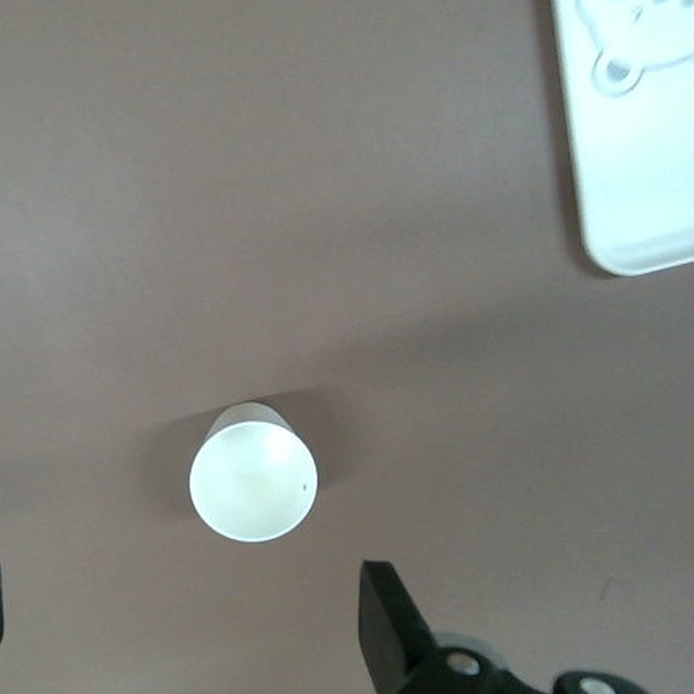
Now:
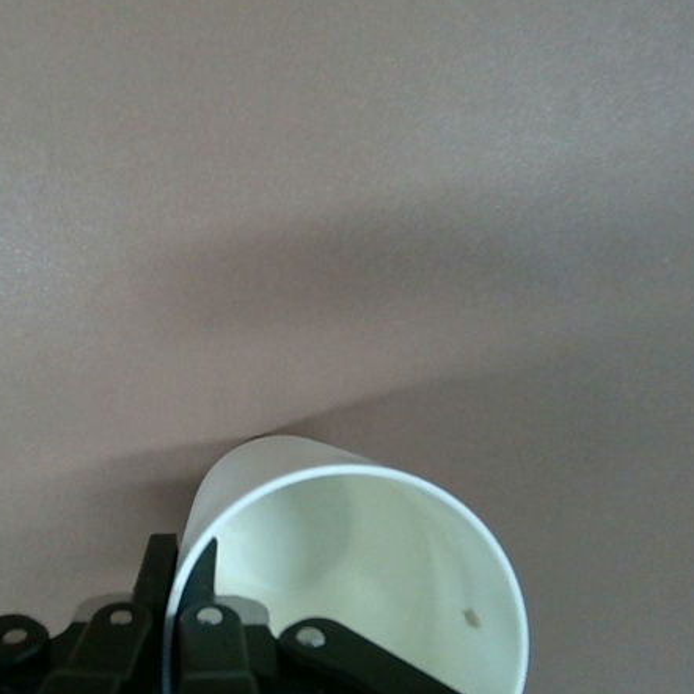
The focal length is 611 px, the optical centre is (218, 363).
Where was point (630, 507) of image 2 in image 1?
[413, 427]
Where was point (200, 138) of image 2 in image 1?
[210, 265]
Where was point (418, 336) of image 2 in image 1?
[309, 349]
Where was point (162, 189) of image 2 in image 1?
[194, 287]
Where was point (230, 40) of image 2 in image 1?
[222, 223]
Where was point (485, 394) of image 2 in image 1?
[342, 375]
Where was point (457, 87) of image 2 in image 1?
[323, 240]
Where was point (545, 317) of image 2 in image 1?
[368, 340]
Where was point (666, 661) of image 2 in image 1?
[435, 500]
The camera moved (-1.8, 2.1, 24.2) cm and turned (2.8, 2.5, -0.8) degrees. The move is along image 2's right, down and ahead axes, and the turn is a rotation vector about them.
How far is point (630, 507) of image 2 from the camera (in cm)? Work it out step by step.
Match in image 1: (413, 427)
Lens distortion: small
With the camera's turn undone = (413, 427) rotated by (-2.8, -2.5, 0.8) degrees = (384, 459)
Shift in x = 384 - 630 = -246 px
Pixels from centre = 384 - 218 = 166 px
Depth = (focal length * move right - pixels from centre * move ahead) / shift = (611 * (-1.8) - 166 * 24.2) / (-246) = (-1099.8 - 4017.2) / (-246) = -5117 / (-246) = 20.8 cm
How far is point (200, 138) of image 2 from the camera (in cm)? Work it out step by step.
Match in image 1: (210, 265)
Lens distortion: small
With the camera's turn undone = (210, 265) rotated by (-2.8, -2.5, 0.8) degrees = (185, 295)
Shift in y = 295 - 138 = 157 px
Pixels from centre = 295 - 363 = -68 px
Depth = (focal length * move down - pixels from centre * move ahead) / shift = (611 * 2.1 - (-68) * 24.2) / 157 = (1283.1 - (-1645.6)) / 157 = 2928.7 / 157 = 18.7 cm
